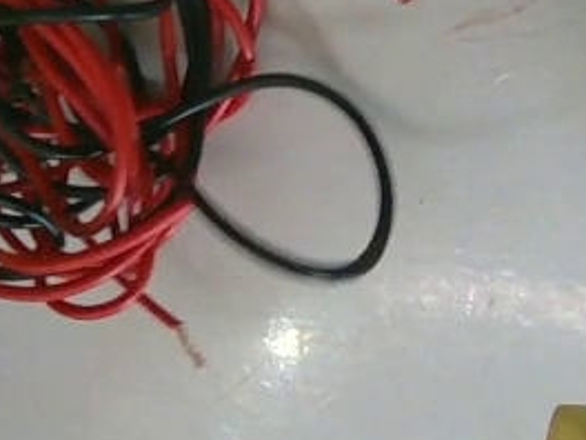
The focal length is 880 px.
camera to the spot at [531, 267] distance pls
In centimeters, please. 17.4 centimetres
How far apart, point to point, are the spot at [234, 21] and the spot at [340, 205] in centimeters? 4.7 centimetres
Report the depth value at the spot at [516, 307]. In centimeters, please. 17.9 centimetres
